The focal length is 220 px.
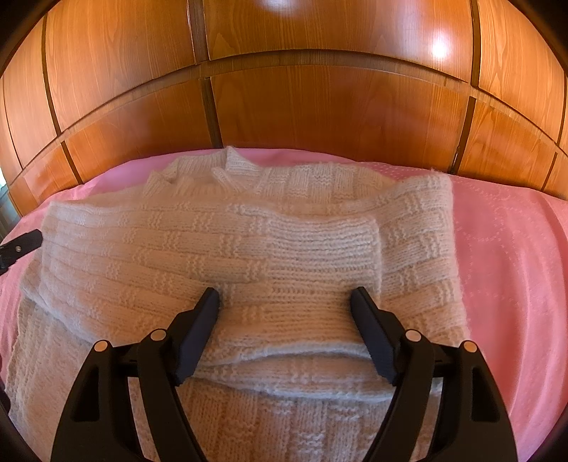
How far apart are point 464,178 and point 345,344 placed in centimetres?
29.5

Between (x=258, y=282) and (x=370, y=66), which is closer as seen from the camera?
(x=258, y=282)

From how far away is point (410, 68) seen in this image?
0.653ft

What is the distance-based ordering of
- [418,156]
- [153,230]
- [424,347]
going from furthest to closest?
1. [418,156]
2. [153,230]
3. [424,347]

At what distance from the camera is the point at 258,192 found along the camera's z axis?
185mm

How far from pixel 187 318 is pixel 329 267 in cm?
7.7

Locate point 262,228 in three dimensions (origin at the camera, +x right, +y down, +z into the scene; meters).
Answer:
(-0.011, -0.005, 0.129)

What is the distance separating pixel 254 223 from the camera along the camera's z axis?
5.22 inches

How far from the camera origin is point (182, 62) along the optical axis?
0.214 meters

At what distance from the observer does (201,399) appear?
0.258 feet

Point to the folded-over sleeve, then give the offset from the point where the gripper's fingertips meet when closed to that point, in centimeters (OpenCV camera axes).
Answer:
(248, 255), offset (-2.0, -2.6, -0.7)

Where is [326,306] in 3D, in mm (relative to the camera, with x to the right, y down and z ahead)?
(23, 35, 106)

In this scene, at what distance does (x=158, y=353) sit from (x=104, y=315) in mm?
87

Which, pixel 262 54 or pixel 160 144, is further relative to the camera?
pixel 160 144

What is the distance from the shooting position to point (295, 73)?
0.232 metres

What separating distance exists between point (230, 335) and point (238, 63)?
308 mm

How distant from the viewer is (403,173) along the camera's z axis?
23.6 cm

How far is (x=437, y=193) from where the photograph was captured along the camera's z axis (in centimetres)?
12.5
